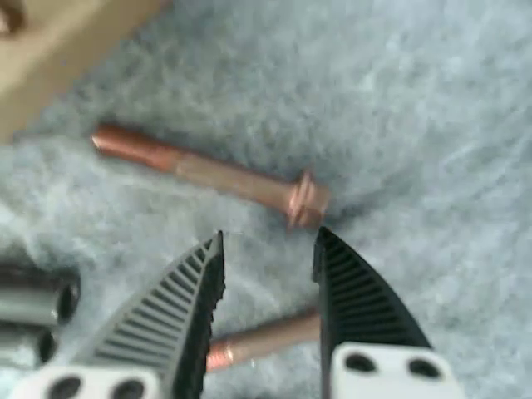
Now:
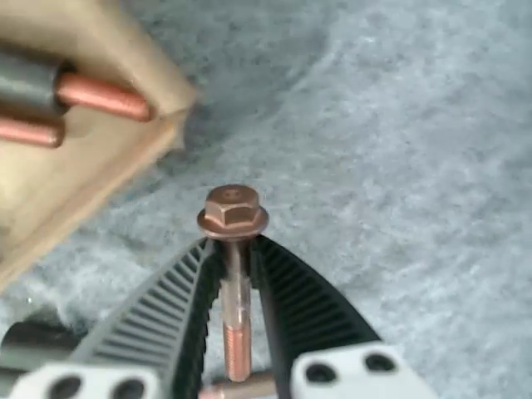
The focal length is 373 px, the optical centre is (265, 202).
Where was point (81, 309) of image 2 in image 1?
[53, 242]
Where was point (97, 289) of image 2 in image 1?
[71, 215]
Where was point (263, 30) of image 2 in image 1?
out of view
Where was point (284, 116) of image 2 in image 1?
out of view
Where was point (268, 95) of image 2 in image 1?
out of view
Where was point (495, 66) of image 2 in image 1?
out of view
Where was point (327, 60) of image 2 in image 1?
out of view
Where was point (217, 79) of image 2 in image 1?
out of view
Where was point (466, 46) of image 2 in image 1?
out of view
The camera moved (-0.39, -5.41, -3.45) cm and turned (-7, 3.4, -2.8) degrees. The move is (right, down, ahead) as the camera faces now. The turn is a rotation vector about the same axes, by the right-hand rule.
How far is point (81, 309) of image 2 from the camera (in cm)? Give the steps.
Match in image 1: (53, 242)
Lens distortion: small
Without the rotation = (53, 242) rotated by (7, -3.4, 2.8) degrees = (23, 186)
Shift in y = 186 − 309 = -123 px
Pixels from centre = 186 − 202 = -16 px
Depth = (focal length × move down − pixels from centre × move ahead) ÷ shift = (373 × (-5.41) − (-16) × (-3.45)) ÷ (-123) = (-2017.93 − 55.2) ÷ (-123) = -2073.13 ÷ (-123) = 16.9 cm
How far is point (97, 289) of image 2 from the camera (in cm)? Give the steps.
Match in image 1: (71, 215)
Lens distortion: small
Without the rotation = (71, 215) rotated by (7, -3.4, 2.8) degrees = (42, 159)
Shift in y = 159 − 289 = -130 px
Pixels from centre = 159 − 202 = -43 px
Depth = (focal length × move down − pixels from centre × move ahead) ÷ shift = (373 × (-5.41) − (-43) × (-3.45)) ÷ (-130) = (-2017.93 − 148.35) ÷ (-130) = -2166.28 ÷ (-130) = 16.7 cm
